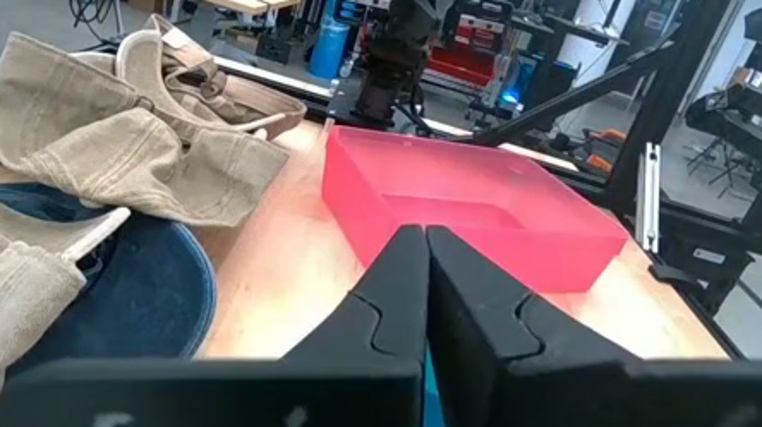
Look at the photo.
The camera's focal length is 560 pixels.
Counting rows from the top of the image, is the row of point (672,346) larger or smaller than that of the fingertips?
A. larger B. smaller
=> A
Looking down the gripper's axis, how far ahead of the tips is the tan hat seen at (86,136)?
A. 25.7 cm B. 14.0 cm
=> A
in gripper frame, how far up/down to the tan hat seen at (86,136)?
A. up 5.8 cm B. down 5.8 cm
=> B
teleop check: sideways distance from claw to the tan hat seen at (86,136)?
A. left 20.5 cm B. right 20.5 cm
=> A
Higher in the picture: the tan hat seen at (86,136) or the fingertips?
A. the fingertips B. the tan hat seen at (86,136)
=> B
